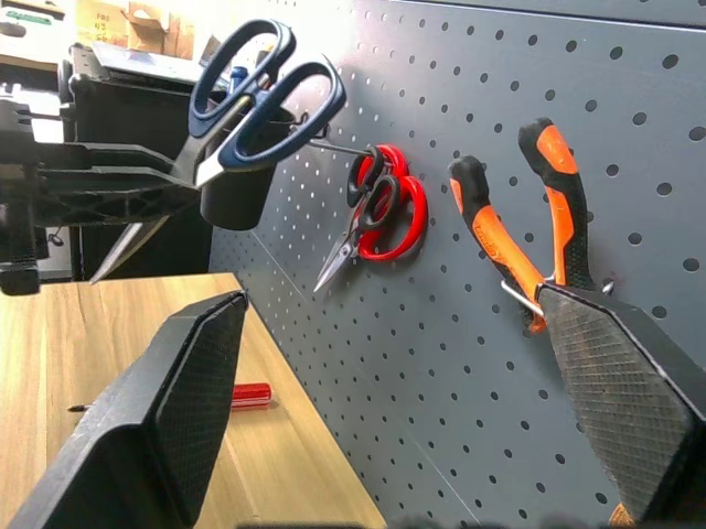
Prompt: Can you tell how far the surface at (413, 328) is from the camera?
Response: 32.2 cm, roughly.

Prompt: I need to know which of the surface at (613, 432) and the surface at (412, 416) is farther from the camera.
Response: The surface at (412, 416) is deeper.

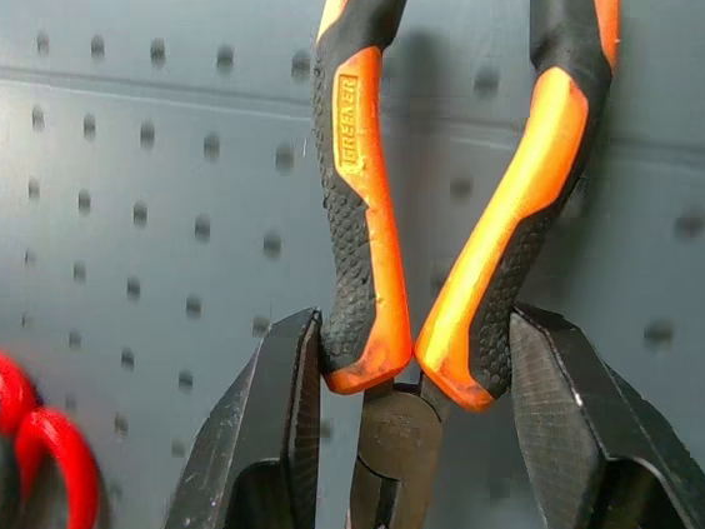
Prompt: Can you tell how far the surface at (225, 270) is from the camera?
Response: 13.5 cm, roughly.

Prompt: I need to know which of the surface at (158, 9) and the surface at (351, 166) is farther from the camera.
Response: The surface at (158, 9) is deeper.

